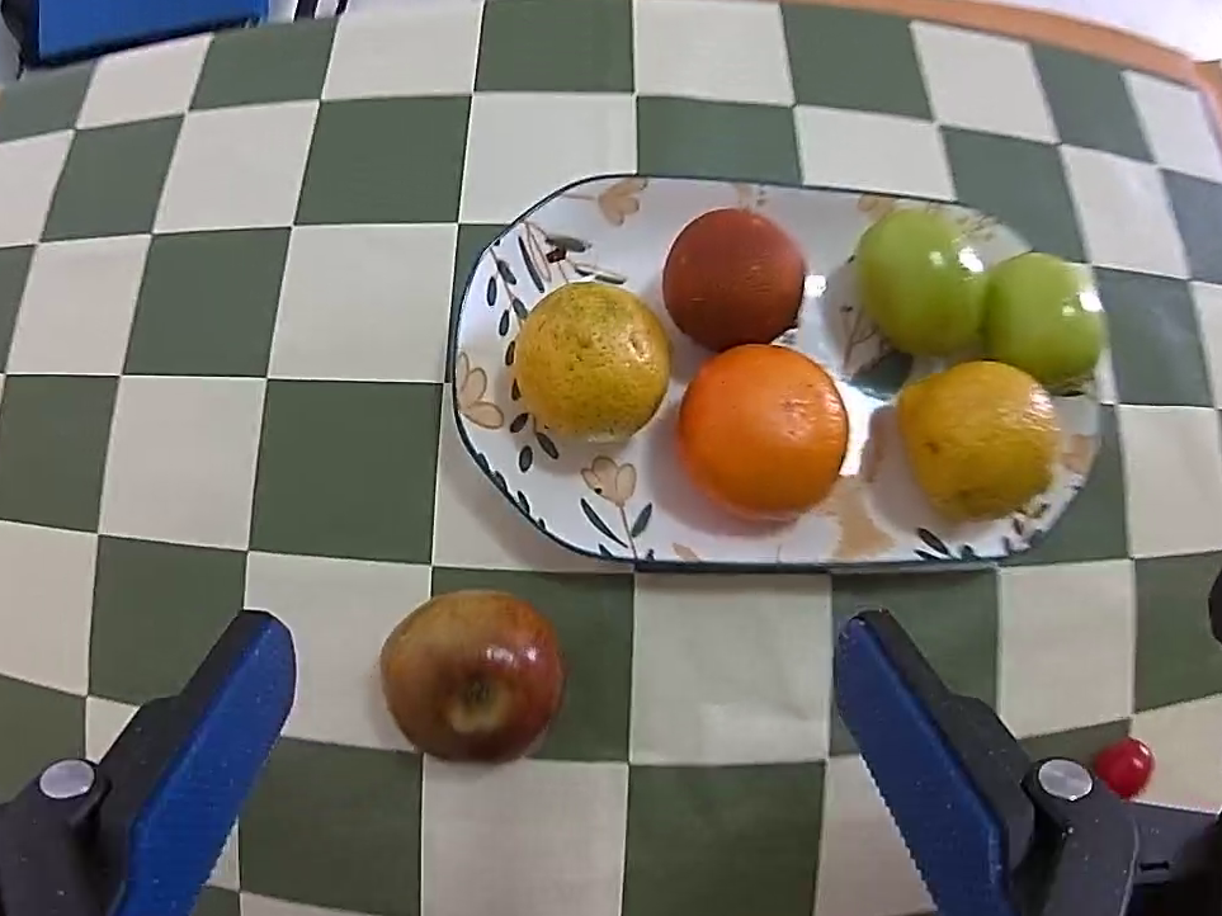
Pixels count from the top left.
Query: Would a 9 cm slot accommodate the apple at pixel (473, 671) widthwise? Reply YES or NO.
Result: YES
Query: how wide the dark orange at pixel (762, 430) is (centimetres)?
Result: 6.1 cm
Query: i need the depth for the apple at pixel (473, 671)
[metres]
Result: 0.238 m
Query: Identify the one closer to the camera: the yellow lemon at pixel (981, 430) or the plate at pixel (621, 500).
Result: the yellow lemon
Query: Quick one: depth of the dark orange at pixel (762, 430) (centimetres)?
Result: 25.8 cm
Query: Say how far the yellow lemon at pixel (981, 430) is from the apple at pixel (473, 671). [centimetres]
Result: 19.5 cm
